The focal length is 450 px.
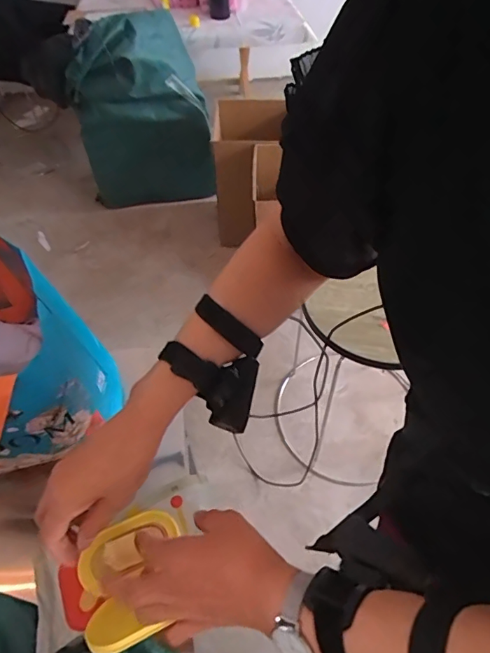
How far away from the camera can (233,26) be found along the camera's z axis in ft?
5.320

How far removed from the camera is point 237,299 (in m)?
0.422

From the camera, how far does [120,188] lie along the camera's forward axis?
1695mm

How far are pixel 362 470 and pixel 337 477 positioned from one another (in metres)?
0.061

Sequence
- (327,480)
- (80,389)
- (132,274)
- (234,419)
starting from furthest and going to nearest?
(132,274)
(327,480)
(80,389)
(234,419)

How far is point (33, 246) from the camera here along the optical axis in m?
1.665

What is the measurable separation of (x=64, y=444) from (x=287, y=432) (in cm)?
68.3

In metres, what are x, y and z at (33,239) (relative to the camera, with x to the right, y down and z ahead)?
(-0.787, -0.327, 1.687)

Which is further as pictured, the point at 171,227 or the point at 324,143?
the point at 171,227

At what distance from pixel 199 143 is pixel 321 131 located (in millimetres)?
1604

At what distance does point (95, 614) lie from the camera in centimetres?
43.7

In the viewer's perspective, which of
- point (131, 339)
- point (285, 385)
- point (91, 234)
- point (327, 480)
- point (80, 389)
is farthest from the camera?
point (91, 234)

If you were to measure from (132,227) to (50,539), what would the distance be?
57.94 inches

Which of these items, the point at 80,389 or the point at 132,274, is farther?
the point at 132,274

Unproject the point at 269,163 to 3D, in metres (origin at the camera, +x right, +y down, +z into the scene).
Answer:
(0.072, -0.487, 1.304)

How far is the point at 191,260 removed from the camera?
1579mm

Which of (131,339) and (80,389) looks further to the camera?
(131,339)

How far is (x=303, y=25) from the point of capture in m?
1.616

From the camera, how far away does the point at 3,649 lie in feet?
1.429

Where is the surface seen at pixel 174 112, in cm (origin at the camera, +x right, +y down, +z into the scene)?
(-24.6, -75.0, 152.7)

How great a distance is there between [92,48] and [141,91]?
175mm

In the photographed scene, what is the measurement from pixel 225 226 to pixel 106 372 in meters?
0.992

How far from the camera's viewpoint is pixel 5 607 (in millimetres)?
464
